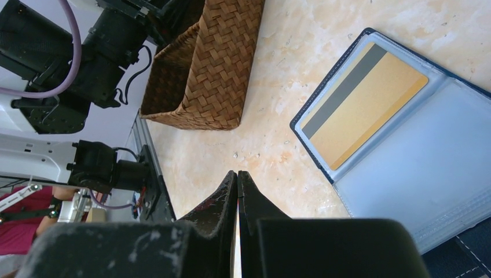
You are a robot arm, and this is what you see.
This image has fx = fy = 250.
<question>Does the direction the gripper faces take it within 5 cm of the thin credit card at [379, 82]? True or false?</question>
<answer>False.</answer>
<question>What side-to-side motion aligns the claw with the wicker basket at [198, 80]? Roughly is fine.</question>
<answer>About 5 cm left.</answer>
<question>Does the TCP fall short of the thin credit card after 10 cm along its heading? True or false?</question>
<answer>False.</answer>
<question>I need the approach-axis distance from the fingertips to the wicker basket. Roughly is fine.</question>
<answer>That'd be 15 cm.</answer>
